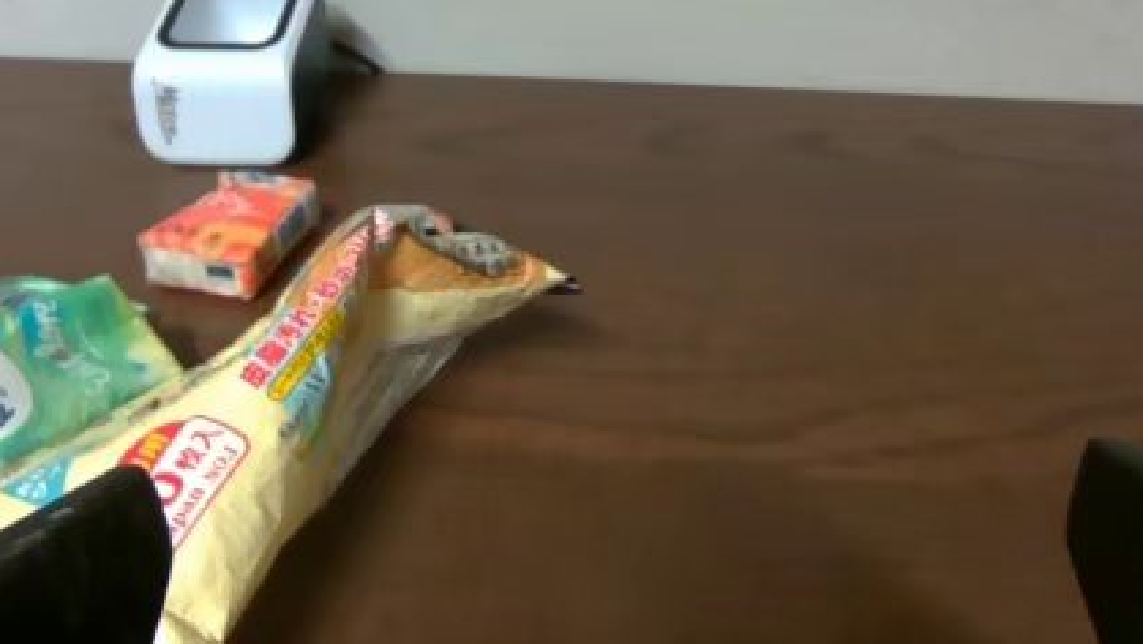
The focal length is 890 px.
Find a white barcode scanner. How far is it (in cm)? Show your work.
Pixel: (235, 50)
Endpoints: (135, 62), (325, 62)
Size in pixels = 325 - 135 = 190 px
True size ≈ 10.3 cm
Depth = focal length × true size / size in pixels = 890 × 10.3 / 190 = 48.2 cm
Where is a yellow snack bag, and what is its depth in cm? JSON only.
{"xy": [246, 437], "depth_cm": 23.4}
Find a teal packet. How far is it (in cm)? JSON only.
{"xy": [23, 372], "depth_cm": 28.5}
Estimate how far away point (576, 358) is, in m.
0.365
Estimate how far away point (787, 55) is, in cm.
59.6
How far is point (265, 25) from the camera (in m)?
0.498
